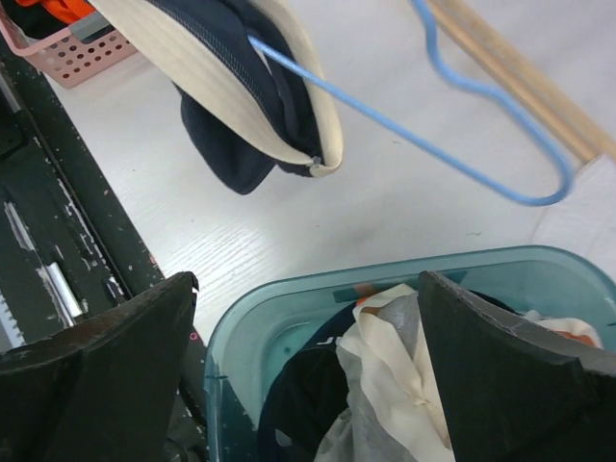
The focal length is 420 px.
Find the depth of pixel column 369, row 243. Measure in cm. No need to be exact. about 46 cm
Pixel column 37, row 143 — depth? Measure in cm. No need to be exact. about 51 cm
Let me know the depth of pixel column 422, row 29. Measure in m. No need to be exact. about 0.53 m
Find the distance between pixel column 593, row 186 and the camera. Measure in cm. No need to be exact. about 42 cm
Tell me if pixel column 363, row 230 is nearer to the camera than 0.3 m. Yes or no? no
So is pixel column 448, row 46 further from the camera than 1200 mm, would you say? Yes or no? no
